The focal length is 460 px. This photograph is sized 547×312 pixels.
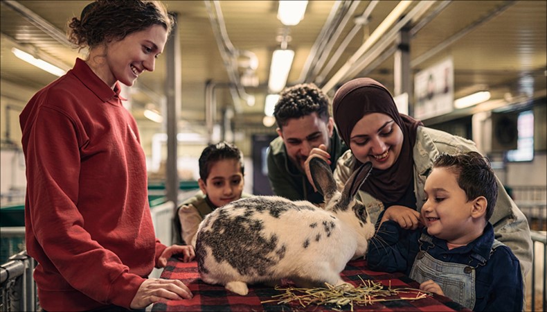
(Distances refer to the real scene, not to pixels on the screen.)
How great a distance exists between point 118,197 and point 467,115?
11768 mm

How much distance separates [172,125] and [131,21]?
3.96 m

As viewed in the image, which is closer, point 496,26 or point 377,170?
point 377,170

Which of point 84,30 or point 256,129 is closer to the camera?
point 84,30

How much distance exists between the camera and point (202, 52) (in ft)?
24.2

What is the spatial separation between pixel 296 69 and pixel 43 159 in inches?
311

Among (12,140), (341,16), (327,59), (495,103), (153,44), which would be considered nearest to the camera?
(153,44)

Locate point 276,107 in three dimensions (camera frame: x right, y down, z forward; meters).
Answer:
(0.02, -0.24, 2.26)

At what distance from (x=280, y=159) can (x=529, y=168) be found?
10037 millimetres

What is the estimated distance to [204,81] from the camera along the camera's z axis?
10008 mm

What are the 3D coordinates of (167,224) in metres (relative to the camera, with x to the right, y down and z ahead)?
(-1.05, 0.69, 4.55)

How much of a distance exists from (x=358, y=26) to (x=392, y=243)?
4603mm

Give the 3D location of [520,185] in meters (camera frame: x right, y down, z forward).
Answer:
(5.86, 0.70, 10.81)

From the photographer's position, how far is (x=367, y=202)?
69.3 inches

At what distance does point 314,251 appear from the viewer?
1236mm

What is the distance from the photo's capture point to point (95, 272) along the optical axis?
1.21 metres

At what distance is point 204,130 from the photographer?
1733 cm

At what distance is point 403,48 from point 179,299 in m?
4.52

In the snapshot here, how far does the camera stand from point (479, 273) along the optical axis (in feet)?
4.57

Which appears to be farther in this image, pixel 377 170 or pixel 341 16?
pixel 341 16

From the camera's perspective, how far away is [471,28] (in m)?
6.00

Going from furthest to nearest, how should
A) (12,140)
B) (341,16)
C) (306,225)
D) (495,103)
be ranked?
(495,103) → (341,16) → (12,140) → (306,225)

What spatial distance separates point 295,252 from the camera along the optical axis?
1.23 m
